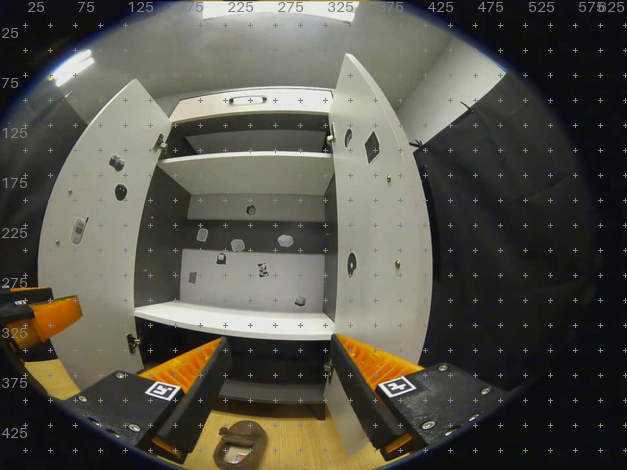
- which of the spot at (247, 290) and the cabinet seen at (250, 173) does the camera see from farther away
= spot at (247, 290)
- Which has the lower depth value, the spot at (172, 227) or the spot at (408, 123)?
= spot at (172, 227)
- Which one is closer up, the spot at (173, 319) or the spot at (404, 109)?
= spot at (173, 319)
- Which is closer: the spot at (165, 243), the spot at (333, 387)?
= spot at (333, 387)
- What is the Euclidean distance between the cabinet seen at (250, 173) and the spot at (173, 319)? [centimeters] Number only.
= 47.9
